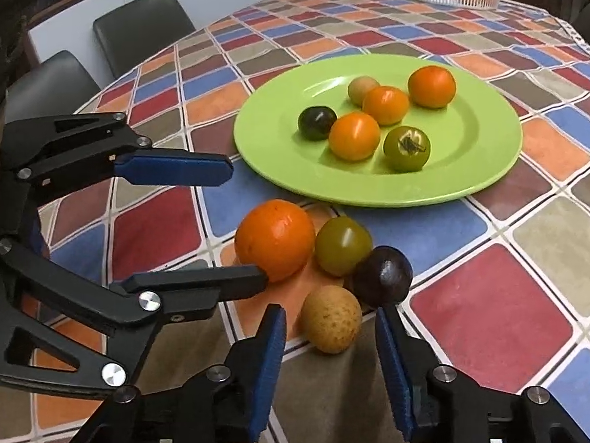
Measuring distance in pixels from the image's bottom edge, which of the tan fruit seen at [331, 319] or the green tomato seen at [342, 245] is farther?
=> the green tomato
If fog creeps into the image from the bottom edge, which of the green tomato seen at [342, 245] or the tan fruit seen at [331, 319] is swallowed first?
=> the tan fruit
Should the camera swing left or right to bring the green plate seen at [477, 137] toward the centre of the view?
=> right
